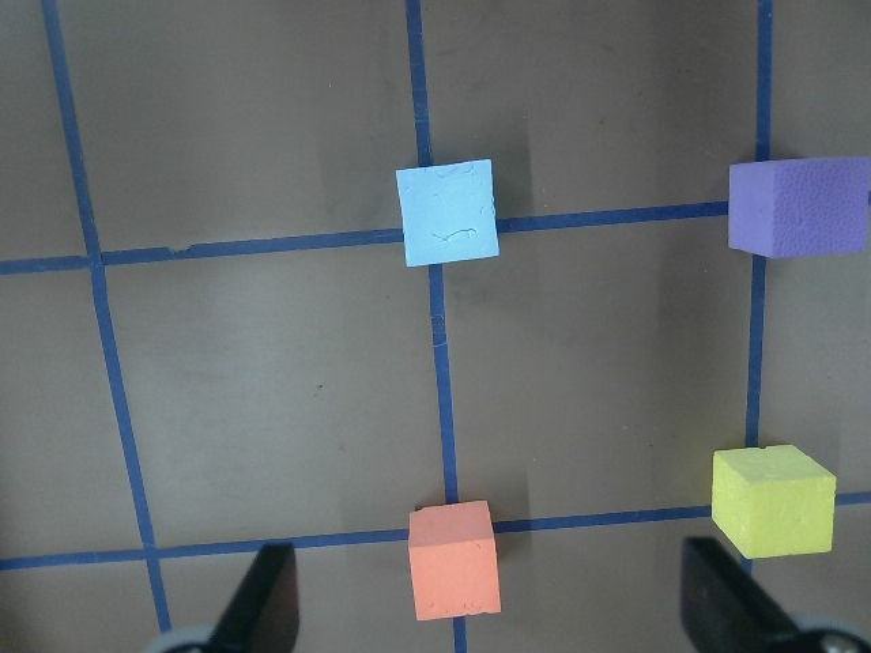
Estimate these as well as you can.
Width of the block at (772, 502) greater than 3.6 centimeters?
yes
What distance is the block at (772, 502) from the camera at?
Depth: 44.2 centimeters.
